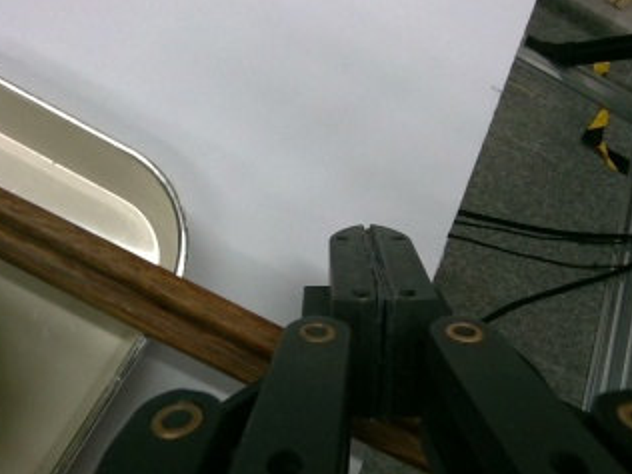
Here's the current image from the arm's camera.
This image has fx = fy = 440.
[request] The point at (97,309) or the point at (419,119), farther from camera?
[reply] The point at (419,119).
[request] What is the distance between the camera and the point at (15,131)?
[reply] 4.6 inches.
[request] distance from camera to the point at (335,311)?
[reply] 3.1 inches.
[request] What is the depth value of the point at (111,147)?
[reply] 4.3 inches.
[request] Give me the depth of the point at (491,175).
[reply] 35.8 inches.
